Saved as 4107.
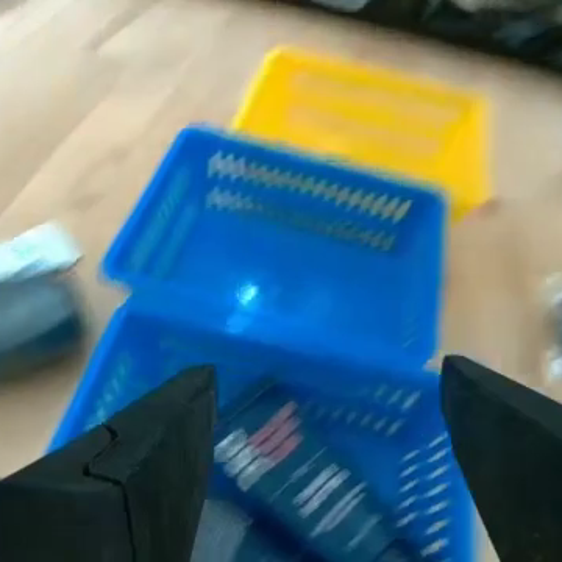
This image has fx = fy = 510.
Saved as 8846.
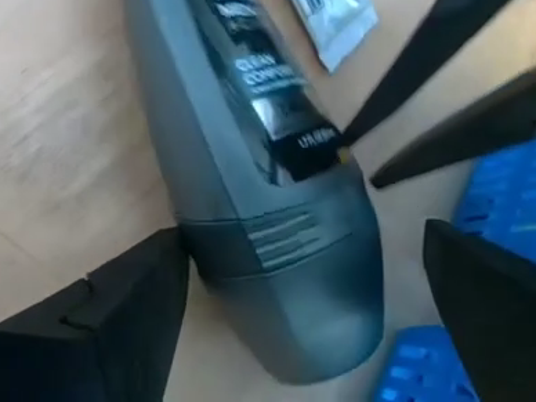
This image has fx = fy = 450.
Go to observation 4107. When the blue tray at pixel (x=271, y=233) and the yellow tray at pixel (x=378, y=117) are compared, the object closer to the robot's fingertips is the blue tray.
